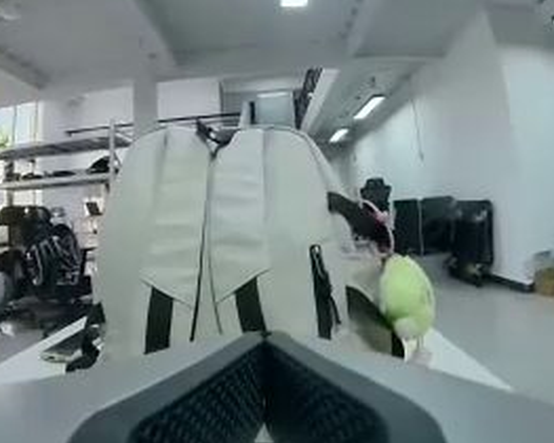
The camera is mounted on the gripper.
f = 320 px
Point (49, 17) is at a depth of 2.1 metres.
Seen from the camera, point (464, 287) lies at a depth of 3.0 metres.
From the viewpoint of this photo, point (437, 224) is 3.6 metres away.
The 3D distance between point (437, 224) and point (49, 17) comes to 4.6 metres.
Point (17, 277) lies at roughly 2.4 metres from the camera.
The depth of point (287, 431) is 0.1 metres.
